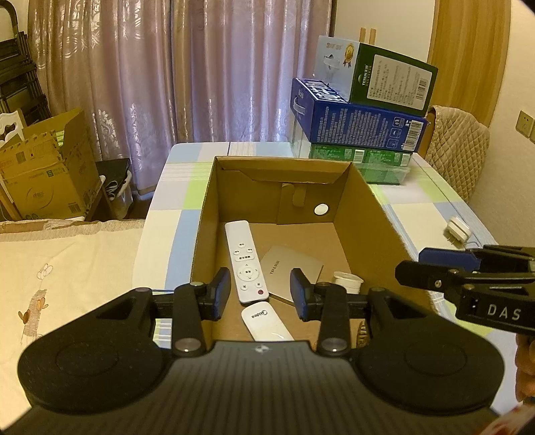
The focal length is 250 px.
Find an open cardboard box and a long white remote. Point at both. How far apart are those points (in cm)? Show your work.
Open cardboard box: pixel (371, 214), depth ≈ 30.9 cm
Long white remote: pixel (243, 261), depth ≈ 35.0 cm
Difference in the image plane ≈ 18.3 cm
Depth difference = 35.0 - 30.9 = 4.1 cm
Distance = sqrt(difference in the image plane^2 + depth difference^2) = sqrt(18.3^2 + 4.1^2) = 18.8 cm
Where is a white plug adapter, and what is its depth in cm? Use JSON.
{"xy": [458, 230], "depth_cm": 39.5}
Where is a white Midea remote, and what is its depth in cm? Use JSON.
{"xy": [267, 321], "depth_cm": 28.3}
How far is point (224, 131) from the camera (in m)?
1.50
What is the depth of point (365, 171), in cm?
53.2
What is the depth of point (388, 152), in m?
0.50
